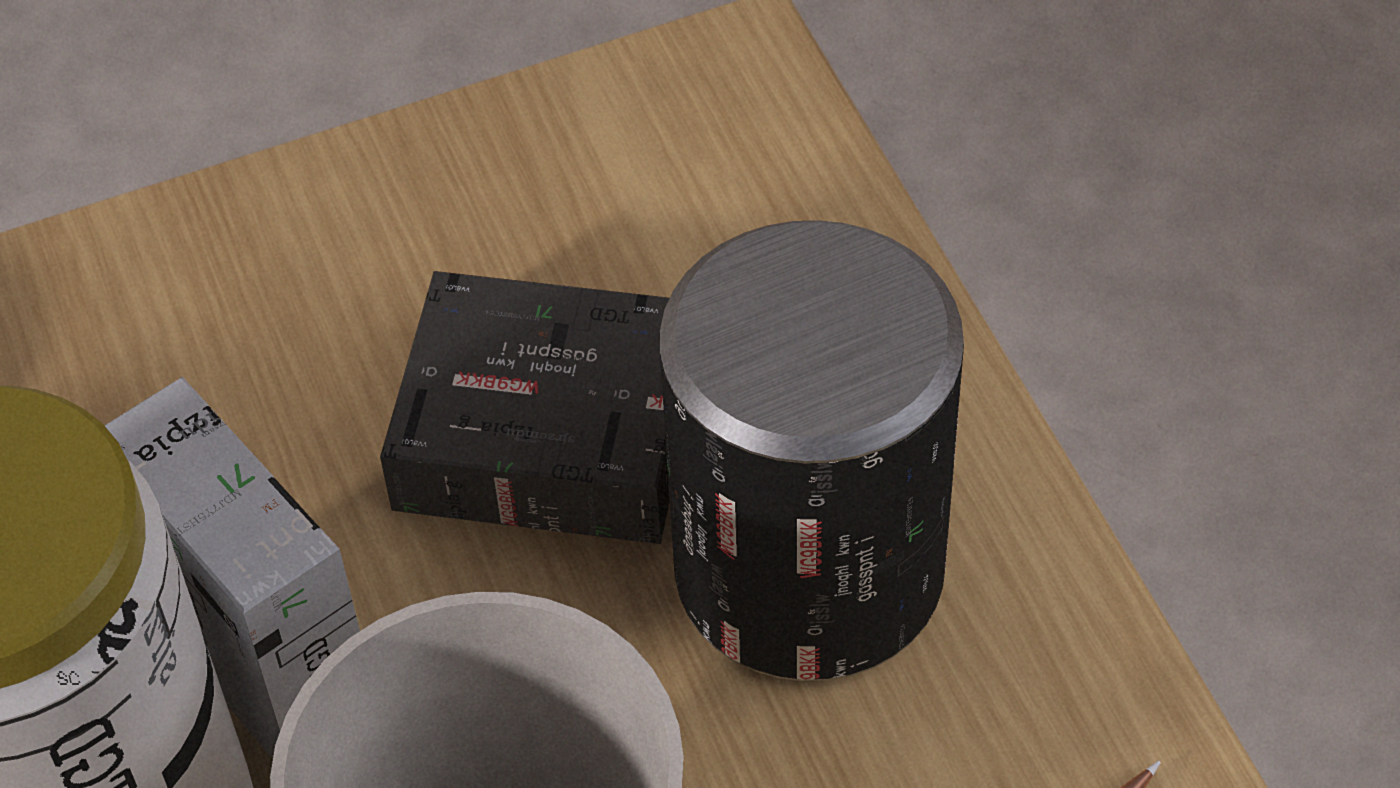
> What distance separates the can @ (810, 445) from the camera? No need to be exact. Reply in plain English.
Looks like 63 cm.
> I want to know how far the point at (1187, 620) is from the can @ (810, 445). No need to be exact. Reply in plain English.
They're about 109 cm apart.
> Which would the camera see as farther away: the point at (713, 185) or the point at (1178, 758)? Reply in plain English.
The point at (713, 185) lies farther out.
